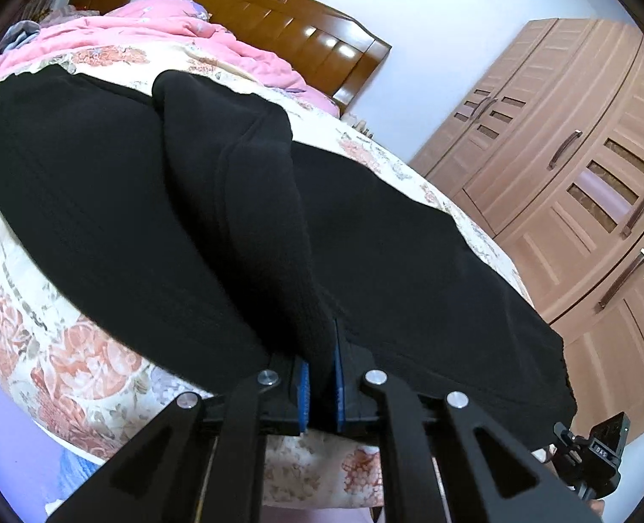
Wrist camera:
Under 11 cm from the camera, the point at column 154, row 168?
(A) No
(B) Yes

A

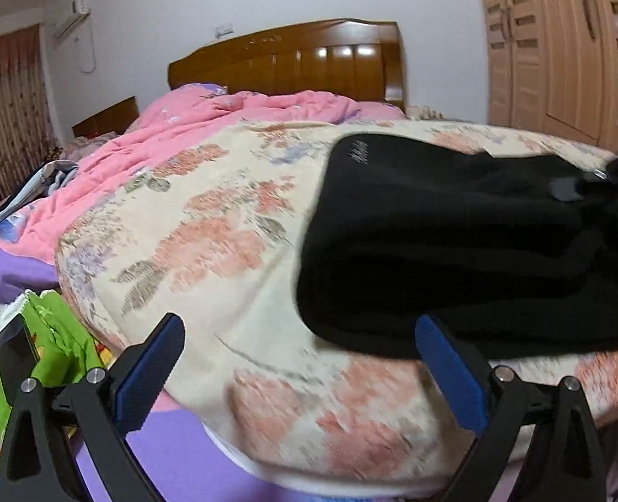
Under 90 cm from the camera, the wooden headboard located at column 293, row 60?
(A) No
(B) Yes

A

